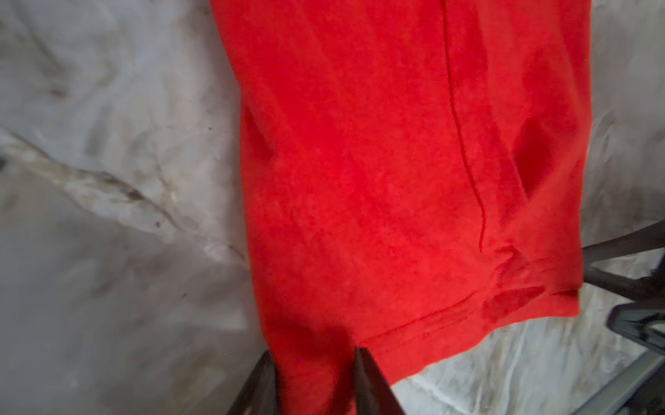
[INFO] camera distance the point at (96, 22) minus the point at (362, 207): -4 cm.
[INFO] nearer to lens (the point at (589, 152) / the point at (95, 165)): The point at (95, 165).
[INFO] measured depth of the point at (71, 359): 7 cm.
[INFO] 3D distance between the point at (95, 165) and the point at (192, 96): 3 cm.
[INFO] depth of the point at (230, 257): 9 cm.
